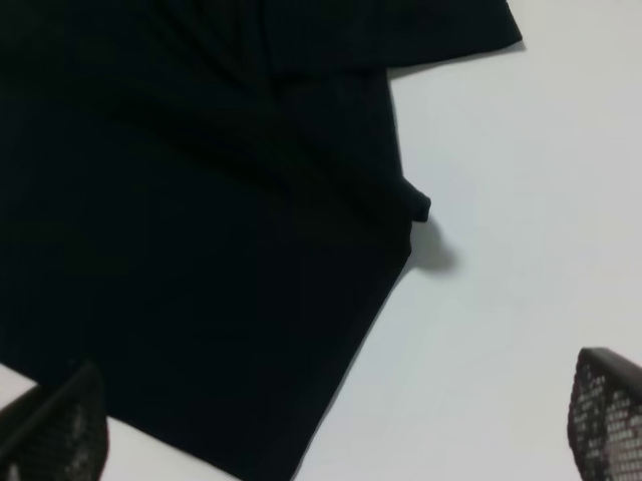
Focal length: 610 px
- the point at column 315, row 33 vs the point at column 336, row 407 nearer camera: The point at column 336, row 407.
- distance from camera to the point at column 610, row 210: 38 cm.
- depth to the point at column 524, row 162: 39 cm.
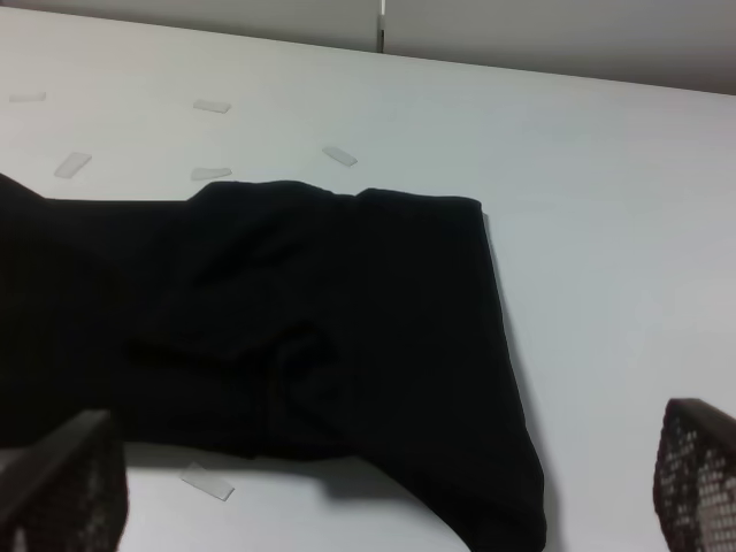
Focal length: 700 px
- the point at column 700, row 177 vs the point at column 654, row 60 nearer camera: The point at column 700, row 177.
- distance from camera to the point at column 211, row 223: 50 cm.
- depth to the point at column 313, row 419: 39 cm.
